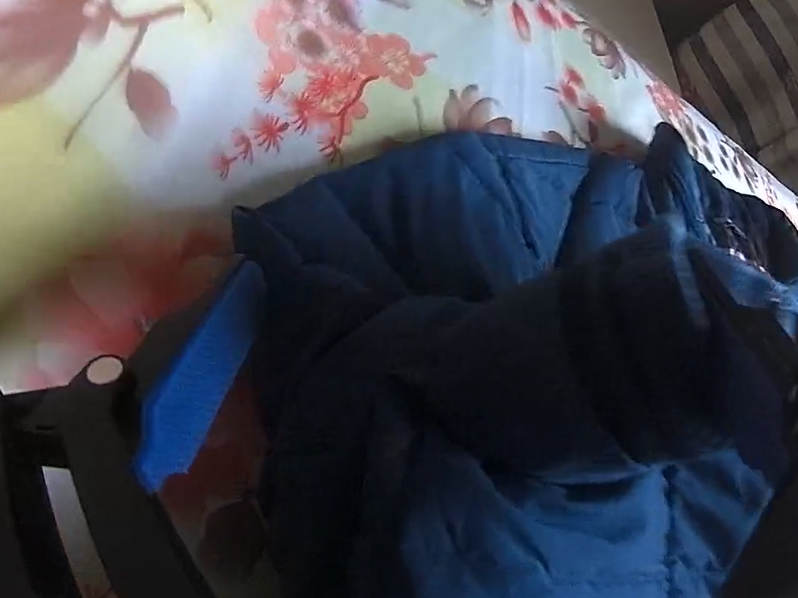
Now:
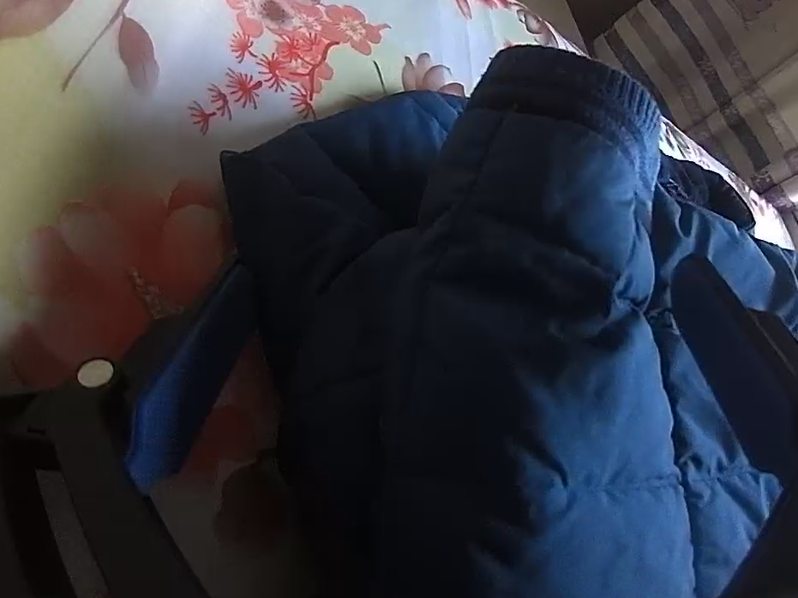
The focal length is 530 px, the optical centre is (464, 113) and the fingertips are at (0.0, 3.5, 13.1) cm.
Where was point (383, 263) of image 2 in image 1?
[387, 331]
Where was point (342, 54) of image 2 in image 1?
[379, 90]
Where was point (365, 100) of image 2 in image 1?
[399, 142]
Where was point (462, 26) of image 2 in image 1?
[518, 51]
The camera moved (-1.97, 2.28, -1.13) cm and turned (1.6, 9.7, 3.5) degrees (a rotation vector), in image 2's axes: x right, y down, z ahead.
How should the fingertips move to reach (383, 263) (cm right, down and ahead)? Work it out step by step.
In image 1: (387, 331)
Lens distortion: too large to triangulate
Depth ≈ 11.4 cm
Right of the camera = (x - centre x) · depth / focal length = (383 - 464) · 11.4 / 530 = -1.7 cm
Down from the camera = (y - centre y) · depth / focal length = (263 - 113) · 11.4 / 530 = 3.2 cm
Offset = (right, down, depth) - fingertips = (-1.7, 3.2, 11.4) - (0.0, 3.5, 13.1) = (-1.7, -0.3, -1.7) cm
Between the fingers? yes
